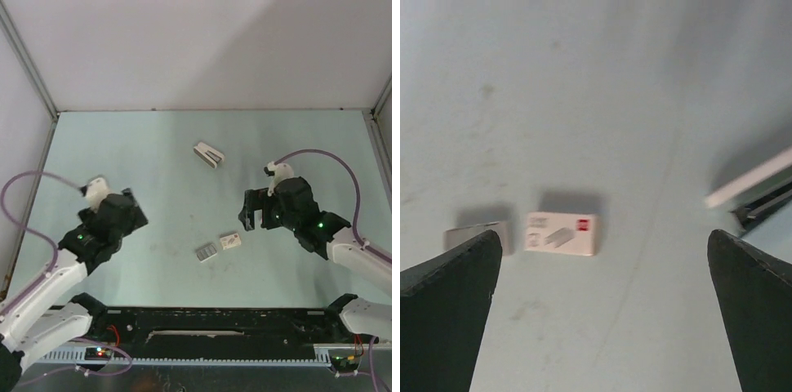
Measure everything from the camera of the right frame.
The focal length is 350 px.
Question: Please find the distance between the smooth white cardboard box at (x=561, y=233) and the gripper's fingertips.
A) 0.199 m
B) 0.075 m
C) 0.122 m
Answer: C)

